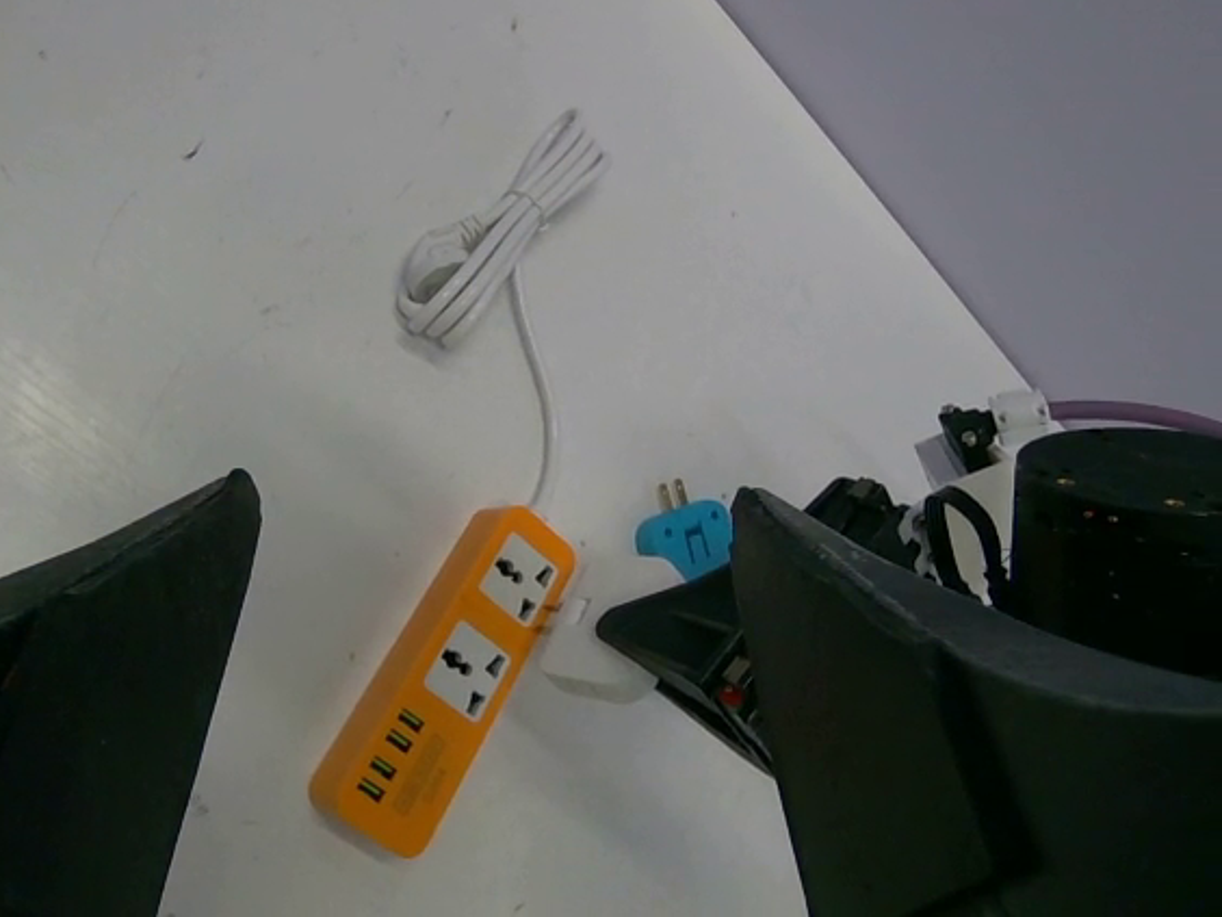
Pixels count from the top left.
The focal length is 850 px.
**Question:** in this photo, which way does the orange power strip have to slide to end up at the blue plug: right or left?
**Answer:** Right.

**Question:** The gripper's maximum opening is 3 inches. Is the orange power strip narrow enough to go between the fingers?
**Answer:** Yes.

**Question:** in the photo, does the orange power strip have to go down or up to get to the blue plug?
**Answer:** Up.

